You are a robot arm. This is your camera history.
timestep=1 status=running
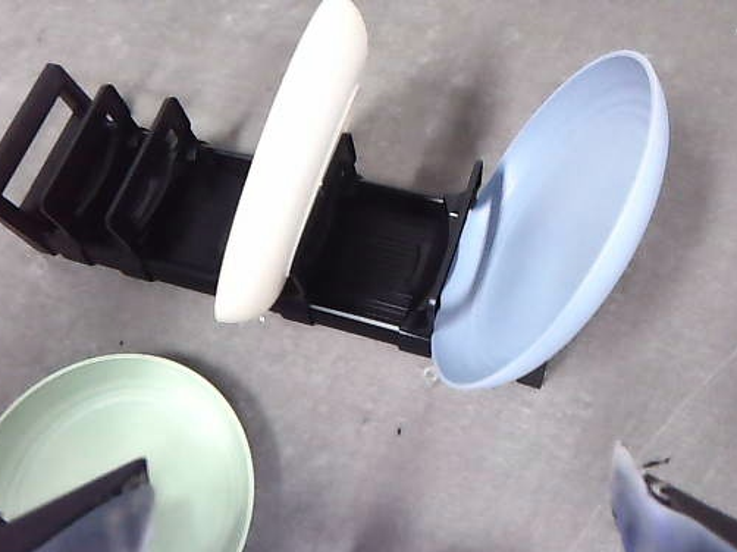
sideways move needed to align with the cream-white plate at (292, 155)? 1.7 inches to the left
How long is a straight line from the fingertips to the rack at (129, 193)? ~15.0 inches
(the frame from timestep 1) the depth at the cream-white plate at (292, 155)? ~11.8 inches
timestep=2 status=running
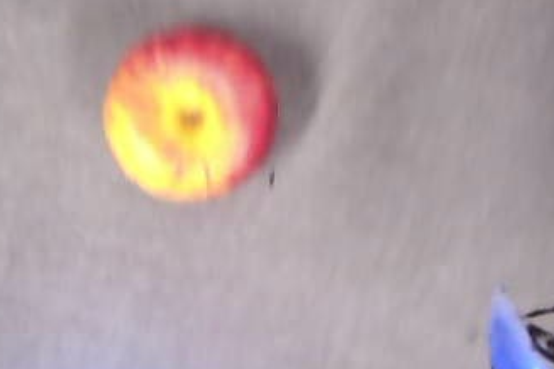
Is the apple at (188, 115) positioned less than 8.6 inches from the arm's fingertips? yes
